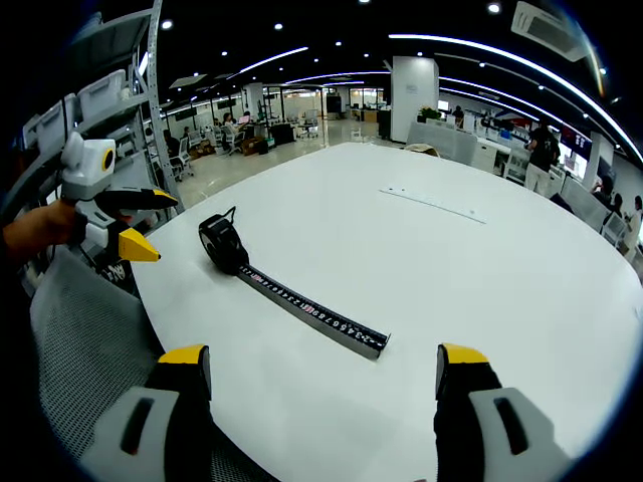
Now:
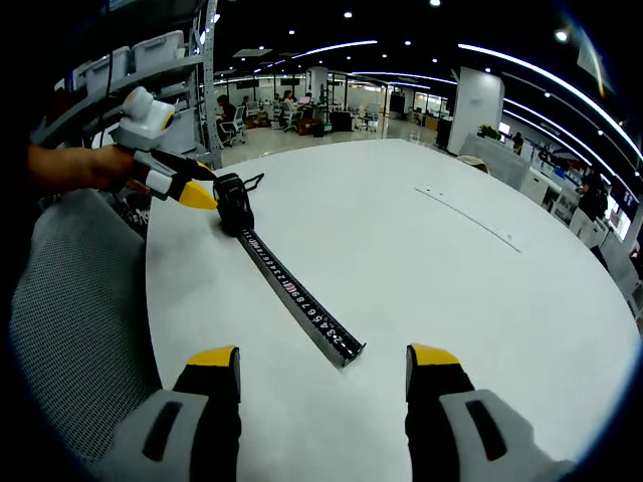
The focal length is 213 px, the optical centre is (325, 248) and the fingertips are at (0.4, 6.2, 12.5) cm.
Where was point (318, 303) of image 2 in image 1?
[339, 315]
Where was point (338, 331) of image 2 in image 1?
[363, 332]
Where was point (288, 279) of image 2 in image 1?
[303, 302]
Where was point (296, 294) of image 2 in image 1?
[316, 313]
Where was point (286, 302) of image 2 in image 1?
[309, 322]
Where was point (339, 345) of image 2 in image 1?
[369, 342]
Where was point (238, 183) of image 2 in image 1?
[227, 223]
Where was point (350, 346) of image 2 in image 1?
[377, 340]
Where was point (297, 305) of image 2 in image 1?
[322, 322]
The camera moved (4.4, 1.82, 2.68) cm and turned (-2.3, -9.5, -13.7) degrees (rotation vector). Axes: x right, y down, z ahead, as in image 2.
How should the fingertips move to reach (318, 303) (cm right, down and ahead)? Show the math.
In image 1: (339, 315)
Lens distortion: small
With the camera's turn undone = (339, 315) rotated by (2.3, 9.5, 13.7) degrees = (359, 313)
Shift in x = 359 − 318 = 41 px
Pixels from centre = 359 − 325 = 34 px
Depth = (focal length × move right − pixels from centre × move ahead) ÷ shift = (213 × 4.4 − 34 × 2.68) ÷ 41 = (937.2 − 91.12) ÷ 41 = 846.08 ÷ 41 = 20.6 cm
Right of the camera ≈ -0.6 cm
Down from the camera ≈ 5.5 cm
From the fingertips = (right, down, depth) − fingertips = (-0.6, 5.5, 20.6) − (0.4, 6.2, 12.5) = (-1.0, -0.7, 8.1) cm
Between the fingers? no
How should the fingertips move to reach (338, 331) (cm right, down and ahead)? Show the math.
In image 1: (363, 332)
Lens distortion: small
With the camera's turn undone = (363, 332) rotated by (2.3, 9.5, 13.7) degrees = (379, 336)
Shift in x = 379 − 338 = 41 px
Pixels from centre = 379 − 325 = 54 px
Depth = (focal length × move right − pixels from centre × move ahead) ÷ shift = (213 × 4.4 − 54 × 2.68) ÷ 41 = (937.2 − 144.72) ÷ 41 = 792.48 ÷ 41 = 19.3 cm
Right of the camera ≈ 1.2 cm
Down from the camera ≈ 8.0 cm
From the fingertips = (right, down, depth) − fingertips = (1.2, 8.0, 19.3) − (0.4, 6.2, 12.5) = (0.8, 1.8, 6.8) cm
Between the fingers? no
